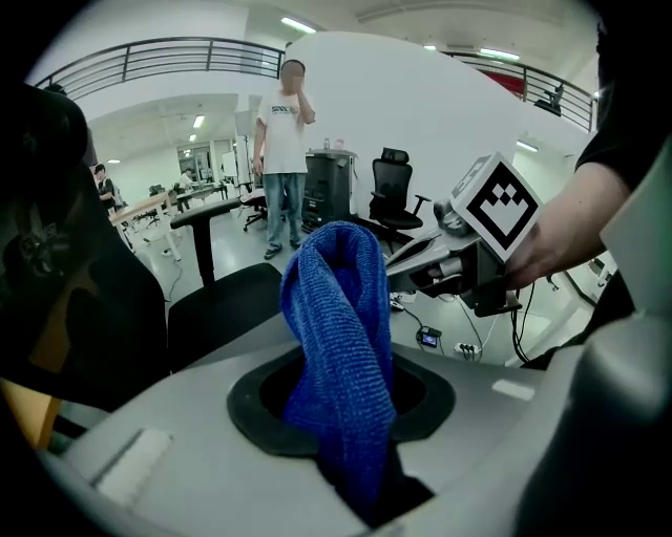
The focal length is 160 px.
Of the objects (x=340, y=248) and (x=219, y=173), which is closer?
(x=340, y=248)

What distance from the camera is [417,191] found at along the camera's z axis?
1747 mm

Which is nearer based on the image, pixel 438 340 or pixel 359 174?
pixel 438 340

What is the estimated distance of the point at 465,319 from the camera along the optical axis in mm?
1089

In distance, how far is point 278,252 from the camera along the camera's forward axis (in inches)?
67.29

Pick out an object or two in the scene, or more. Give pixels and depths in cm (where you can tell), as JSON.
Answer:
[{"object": "person", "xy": [284, 157], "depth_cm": 119.6}, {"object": "cloth", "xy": [341, 357]}]

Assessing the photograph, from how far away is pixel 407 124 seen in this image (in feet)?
4.648

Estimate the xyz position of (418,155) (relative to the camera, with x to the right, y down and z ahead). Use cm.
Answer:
(93.8, -127.0, 153.8)

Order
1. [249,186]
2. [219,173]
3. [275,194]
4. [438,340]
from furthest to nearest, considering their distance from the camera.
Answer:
[219,173], [249,186], [275,194], [438,340]

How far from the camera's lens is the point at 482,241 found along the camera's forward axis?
102 mm

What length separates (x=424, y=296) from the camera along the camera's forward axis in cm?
129.5

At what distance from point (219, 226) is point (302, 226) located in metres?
1.514

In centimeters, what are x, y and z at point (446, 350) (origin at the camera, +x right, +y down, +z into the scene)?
(74.0, 60.5, 87.9)

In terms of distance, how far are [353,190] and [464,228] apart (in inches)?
81.72

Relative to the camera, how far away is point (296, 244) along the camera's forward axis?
1.766 m

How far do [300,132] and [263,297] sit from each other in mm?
1465

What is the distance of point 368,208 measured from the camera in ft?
7.456

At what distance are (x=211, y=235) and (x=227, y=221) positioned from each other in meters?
0.522
